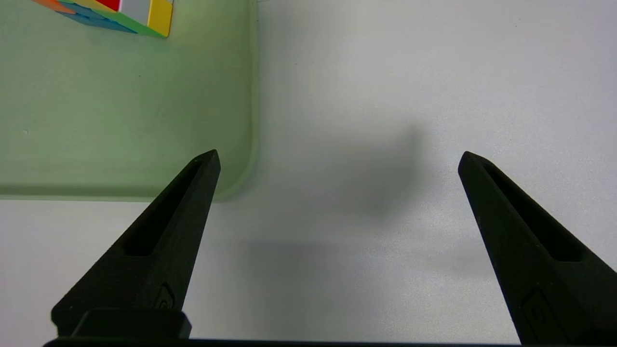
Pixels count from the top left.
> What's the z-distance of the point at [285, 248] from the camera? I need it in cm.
18.3
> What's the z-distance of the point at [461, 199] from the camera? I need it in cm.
16.8
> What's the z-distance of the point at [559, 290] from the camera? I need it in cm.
6.6
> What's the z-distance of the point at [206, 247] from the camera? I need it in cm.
18.9
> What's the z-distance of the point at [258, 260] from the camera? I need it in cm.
18.6
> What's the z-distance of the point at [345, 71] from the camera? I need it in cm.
17.0
